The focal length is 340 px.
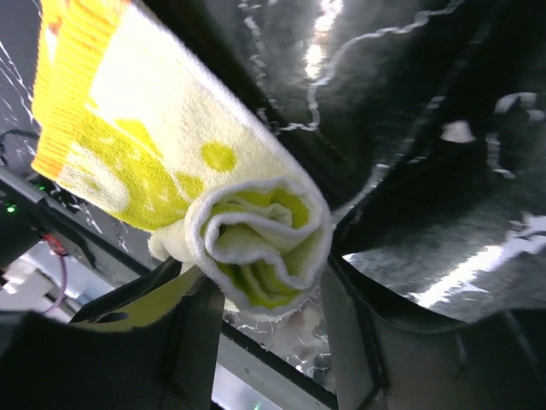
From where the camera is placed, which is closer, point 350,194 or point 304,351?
point 350,194

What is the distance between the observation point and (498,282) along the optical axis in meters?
0.110

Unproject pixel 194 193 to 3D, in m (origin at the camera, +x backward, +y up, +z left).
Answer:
(-0.147, 0.007, 0.036)

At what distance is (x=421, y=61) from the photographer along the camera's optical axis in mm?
78

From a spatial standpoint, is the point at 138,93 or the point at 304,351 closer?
the point at 138,93

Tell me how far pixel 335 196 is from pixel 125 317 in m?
0.080

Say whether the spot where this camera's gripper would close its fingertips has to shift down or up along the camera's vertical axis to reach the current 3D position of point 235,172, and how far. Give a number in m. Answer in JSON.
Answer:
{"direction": "up", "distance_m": 0.033}

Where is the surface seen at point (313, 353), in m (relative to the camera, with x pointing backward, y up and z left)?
(-0.241, -0.104, -0.027)

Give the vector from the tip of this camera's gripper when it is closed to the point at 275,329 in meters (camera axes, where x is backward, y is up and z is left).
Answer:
(-0.100, -0.070, -0.001)

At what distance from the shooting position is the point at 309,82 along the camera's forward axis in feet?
0.320

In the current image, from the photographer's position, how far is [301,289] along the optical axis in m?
0.123

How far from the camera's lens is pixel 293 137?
0.115 meters

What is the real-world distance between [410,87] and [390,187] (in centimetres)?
3.4

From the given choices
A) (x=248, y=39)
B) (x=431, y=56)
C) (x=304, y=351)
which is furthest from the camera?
(x=304, y=351)

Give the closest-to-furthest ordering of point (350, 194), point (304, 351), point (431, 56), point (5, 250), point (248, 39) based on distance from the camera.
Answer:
1. point (431, 56)
2. point (248, 39)
3. point (350, 194)
4. point (304, 351)
5. point (5, 250)

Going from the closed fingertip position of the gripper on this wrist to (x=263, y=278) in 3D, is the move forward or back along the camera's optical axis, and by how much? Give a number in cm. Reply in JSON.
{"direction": "back", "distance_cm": 2.7}

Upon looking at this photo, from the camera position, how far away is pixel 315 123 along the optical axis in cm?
10.6

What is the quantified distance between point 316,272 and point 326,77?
0.216 feet

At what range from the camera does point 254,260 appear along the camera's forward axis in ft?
0.377

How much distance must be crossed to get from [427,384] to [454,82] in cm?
6.5

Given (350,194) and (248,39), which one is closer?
(248,39)

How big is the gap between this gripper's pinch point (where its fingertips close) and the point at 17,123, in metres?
0.229

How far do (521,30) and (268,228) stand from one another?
0.268 ft

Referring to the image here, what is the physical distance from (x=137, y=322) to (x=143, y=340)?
0.044 feet

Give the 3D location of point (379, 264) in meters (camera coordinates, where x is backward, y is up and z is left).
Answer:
(-0.136, -0.023, -0.042)

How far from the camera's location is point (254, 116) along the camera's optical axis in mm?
117

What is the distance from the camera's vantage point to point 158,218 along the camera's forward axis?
17.7 cm
